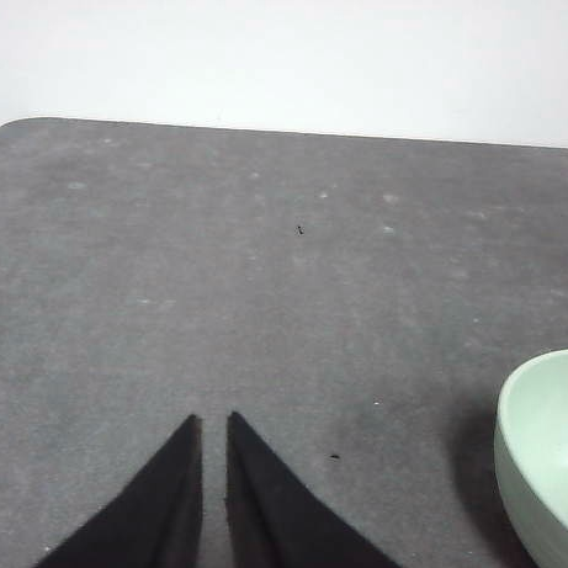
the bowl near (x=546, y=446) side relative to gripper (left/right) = right
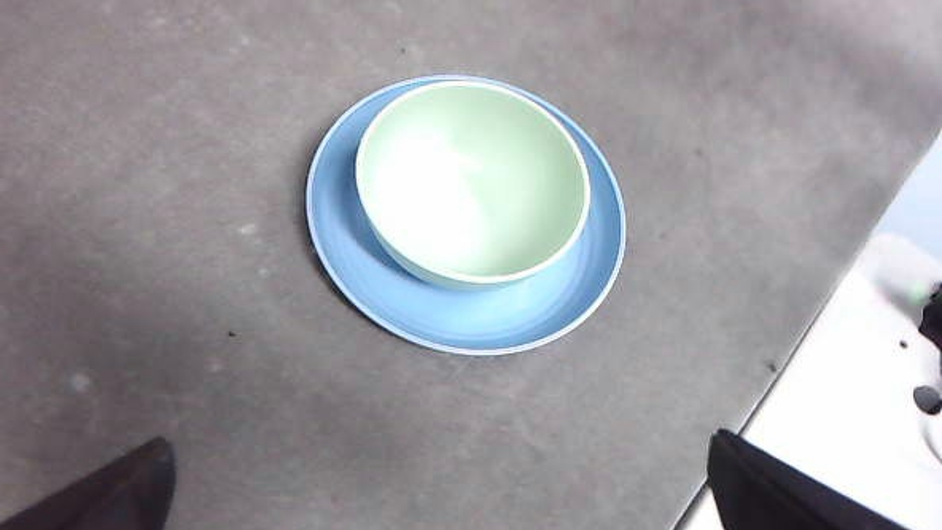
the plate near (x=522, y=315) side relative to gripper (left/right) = right
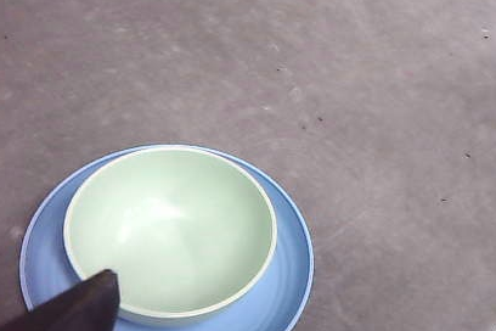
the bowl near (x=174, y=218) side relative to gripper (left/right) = left
